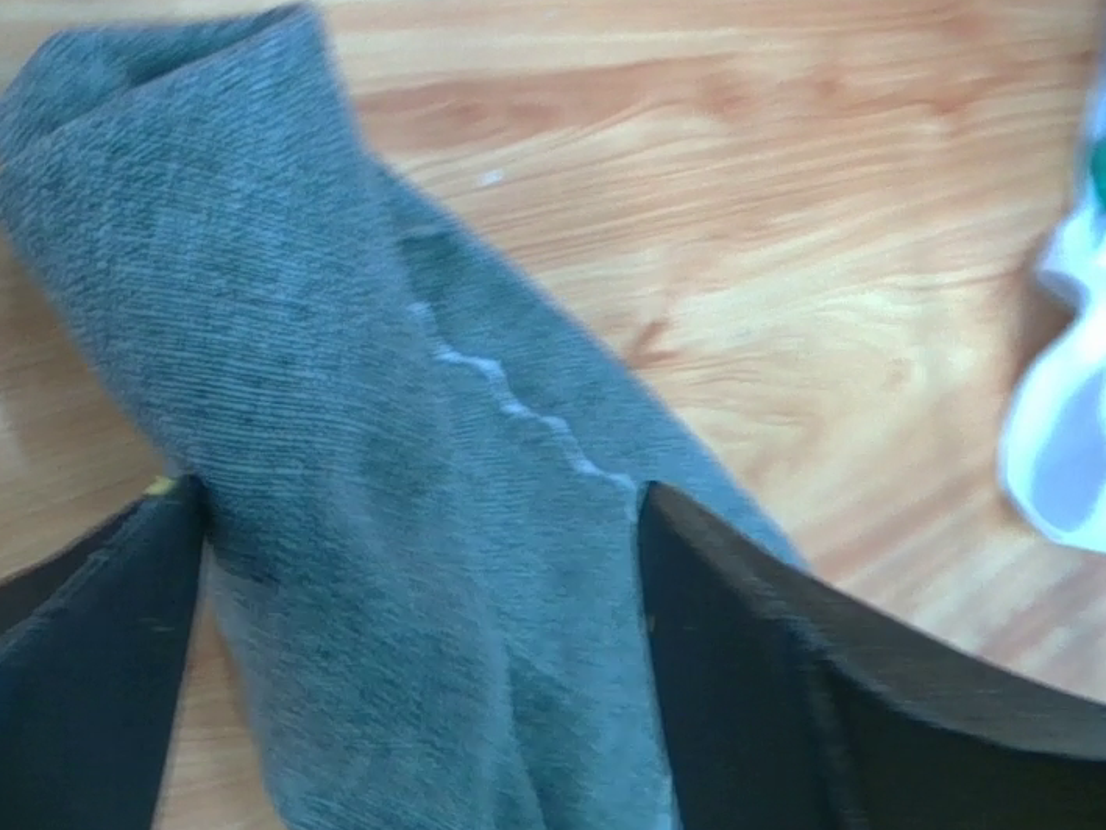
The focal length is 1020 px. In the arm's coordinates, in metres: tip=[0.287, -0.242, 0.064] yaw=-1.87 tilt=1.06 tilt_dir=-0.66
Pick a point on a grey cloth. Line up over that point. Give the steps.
Grey cloth: pixel (407, 425)
Where the gripper would land: (394, 512)
Error right in the image ≈ 0.003 m
Error up in the image ≈ 0.014 m
Image right, in the arm's axes = (cos(yaw), sin(yaw)) = (cos(-1.87), sin(-1.87)) = (-0.295, -0.956)
Image up, in the arm's axes = (-sin(yaw), cos(yaw)) = (0.956, -0.295)
Move = error right · image right + error up · image up = 0.003 · (-0.295, -0.956) + 0.014 · (0.956, -0.295) = (0.012, -0.007) m
Target = tip + move = (0.287, -0.242) + (0.012, -0.007) = (0.299, -0.249) m
Length of the move = √(0.012² + (-0.007)²) = 0.014 m
Lined up already (within 0.02 m)? 0.014 < 0.02, so yes
